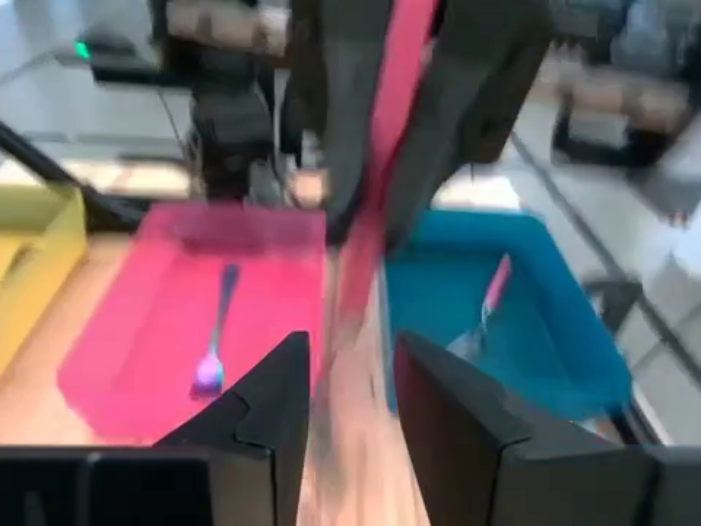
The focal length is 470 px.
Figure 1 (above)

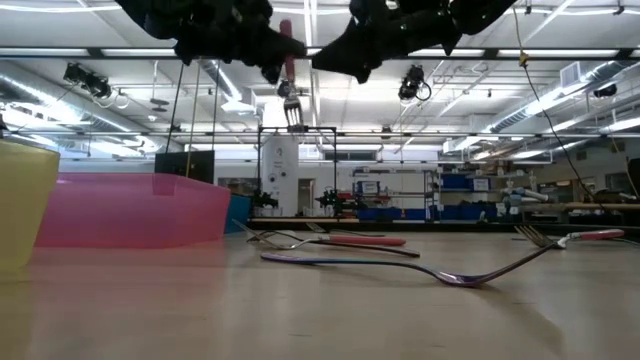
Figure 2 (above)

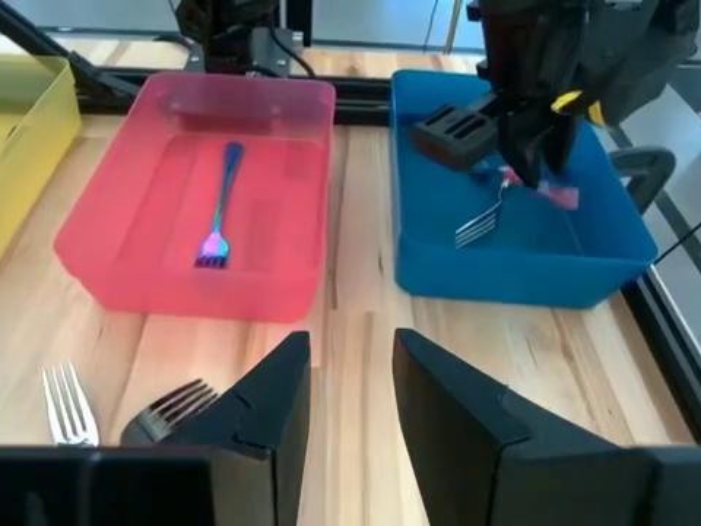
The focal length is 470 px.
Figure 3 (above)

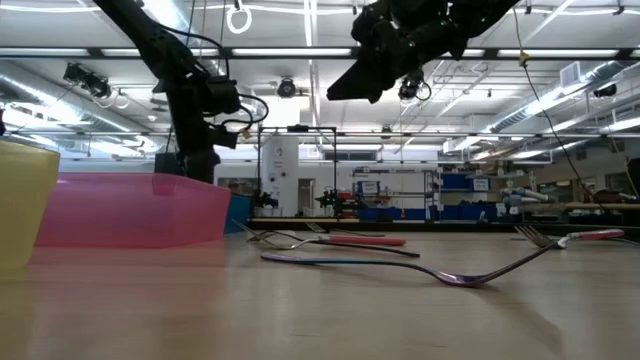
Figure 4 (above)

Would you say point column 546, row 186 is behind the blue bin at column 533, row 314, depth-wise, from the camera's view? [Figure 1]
yes
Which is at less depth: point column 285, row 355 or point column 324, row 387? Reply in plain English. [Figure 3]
The closer one is point column 285, row 355.
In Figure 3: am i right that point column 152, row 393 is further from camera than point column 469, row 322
no
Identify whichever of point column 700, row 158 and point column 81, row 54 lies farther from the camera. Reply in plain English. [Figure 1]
My answer is point column 700, row 158.
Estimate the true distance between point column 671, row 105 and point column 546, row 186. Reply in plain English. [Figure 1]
approx 262.3 cm
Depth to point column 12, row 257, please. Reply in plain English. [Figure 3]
Roughly 37.5 cm from the viewpoint.
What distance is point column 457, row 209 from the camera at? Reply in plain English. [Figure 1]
Close to 55.3 cm.
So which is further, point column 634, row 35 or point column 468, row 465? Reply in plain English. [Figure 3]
point column 634, row 35
